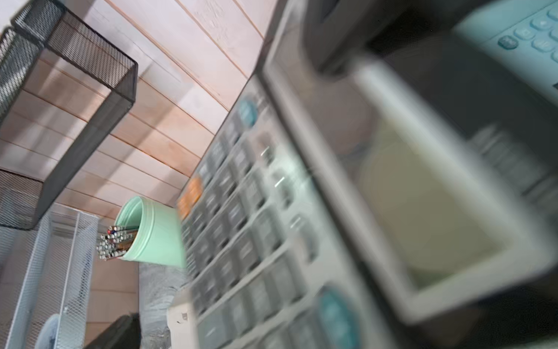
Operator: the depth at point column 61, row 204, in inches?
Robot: Close to 21.4 inches.
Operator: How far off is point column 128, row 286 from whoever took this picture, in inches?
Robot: 24.1 inches from the camera.
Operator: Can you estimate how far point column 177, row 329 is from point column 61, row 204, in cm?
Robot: The distance is about 39.7 centimetres.
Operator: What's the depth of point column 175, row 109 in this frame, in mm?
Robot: 496 millimetres.
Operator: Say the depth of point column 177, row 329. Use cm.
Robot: It's roughly 43.6 centimetres from the lens.
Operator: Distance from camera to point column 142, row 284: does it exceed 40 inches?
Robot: No.
